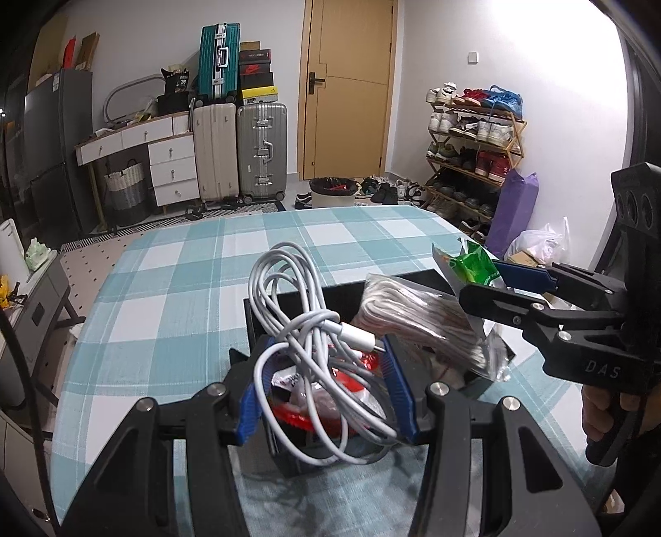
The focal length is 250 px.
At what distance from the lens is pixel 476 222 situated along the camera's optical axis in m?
1.413

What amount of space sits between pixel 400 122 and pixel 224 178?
1743mm

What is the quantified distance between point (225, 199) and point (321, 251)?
1.577 m

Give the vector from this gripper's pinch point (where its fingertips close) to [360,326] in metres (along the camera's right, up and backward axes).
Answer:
(0.020, 0.001, -0.033)

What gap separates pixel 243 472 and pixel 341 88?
8.241 feet

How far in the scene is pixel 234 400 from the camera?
2.83 inches

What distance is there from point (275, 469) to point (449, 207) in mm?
1823

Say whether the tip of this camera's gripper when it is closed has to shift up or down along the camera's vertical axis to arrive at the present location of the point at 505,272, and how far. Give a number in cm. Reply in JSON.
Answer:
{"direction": "up", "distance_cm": 3.7}

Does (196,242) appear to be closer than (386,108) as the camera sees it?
Yes

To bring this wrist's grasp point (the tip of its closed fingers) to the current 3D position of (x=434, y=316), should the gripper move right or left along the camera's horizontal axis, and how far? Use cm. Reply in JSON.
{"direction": "right", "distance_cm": 6.9}

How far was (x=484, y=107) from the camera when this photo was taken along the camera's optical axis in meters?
0.990

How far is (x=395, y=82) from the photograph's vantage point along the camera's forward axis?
1908 millimetres

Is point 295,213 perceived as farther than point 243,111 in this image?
No

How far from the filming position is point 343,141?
2182 millimetres

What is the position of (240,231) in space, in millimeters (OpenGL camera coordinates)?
(-158, 77, -429)

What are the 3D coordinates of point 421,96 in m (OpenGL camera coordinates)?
(0.820, 1.585, -1.737)

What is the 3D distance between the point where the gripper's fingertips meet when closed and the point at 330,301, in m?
0.075

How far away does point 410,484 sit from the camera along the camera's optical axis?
0.131 metres

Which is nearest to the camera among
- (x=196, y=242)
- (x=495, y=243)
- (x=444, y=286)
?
(x=444, y=286)

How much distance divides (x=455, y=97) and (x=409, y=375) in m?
1.716

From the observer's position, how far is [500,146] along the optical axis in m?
1.006

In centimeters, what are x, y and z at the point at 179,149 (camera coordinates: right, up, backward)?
(-100.8, 84.4, -134.4)

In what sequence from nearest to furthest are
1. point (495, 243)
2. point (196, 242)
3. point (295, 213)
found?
point (196, 242)
point (295, 213)
point (495, 243)

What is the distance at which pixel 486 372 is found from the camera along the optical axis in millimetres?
129

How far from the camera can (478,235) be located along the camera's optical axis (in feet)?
4.401

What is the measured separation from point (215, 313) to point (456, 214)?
174.1 cm

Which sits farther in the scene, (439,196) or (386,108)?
(386,108)
